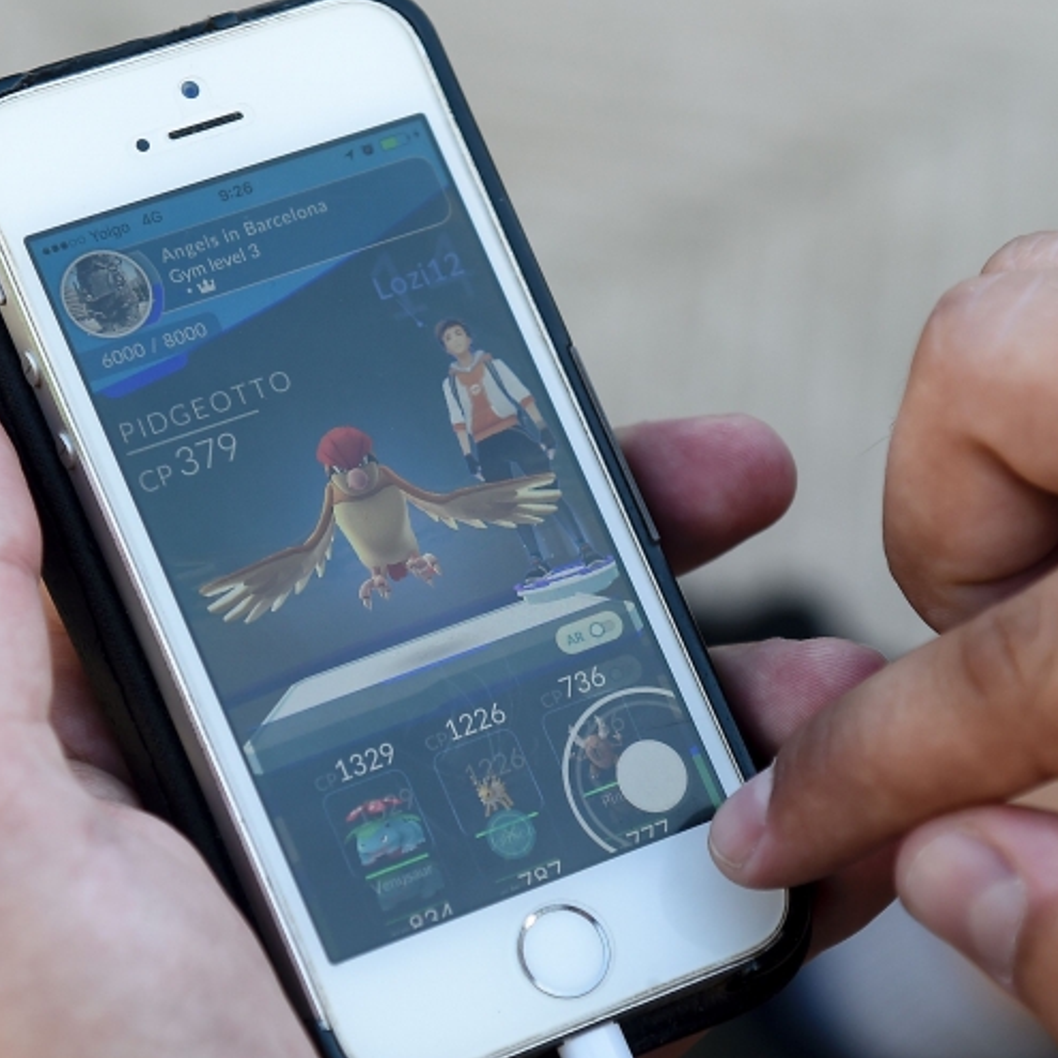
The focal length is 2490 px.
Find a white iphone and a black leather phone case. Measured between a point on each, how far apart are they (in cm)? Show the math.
White iphone: pixel (364, 531), depth ≈ 27.8 cm
Black leather phone case: pixel (114, 629), depth ≈ 27.1 cm
Difference across the image ≈ 2.9 cm
Depth difference = 27.8 - 27.1 = 0.7 cm
Straight-line distance = sqrt(difference across the image^2 + depth difference^2) = sqrt(2.9^2 + 0.7^2) = 3.0 cm
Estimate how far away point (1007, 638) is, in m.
0.229
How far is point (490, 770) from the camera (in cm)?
27.5
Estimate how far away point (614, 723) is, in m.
0.280
